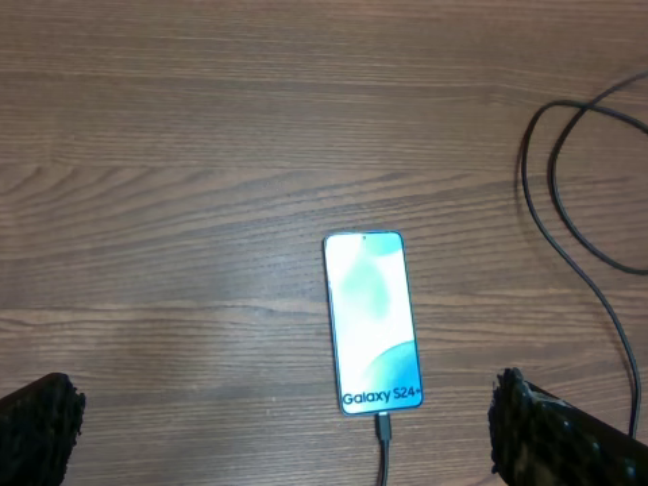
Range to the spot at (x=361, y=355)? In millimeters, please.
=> Measured from the camera, the spot at (x=361, y=355) is 384 millimeters away.
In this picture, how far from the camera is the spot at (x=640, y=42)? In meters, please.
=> Measured from the camera, the spot at (x=640, y=42) is 0.553 meters away.
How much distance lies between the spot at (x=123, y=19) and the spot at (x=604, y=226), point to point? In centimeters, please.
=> Measured point to point, the spot at (x=123, y=19) and the spot at (x=604, y=226) are 53.2 centimeters apart.
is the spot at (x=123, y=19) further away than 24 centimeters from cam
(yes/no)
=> Yes
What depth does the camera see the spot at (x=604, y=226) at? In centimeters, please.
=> The range from the camera to the spot at (x=604, y=226) is 48.4 centimeters.
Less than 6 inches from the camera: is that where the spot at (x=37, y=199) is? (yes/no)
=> No
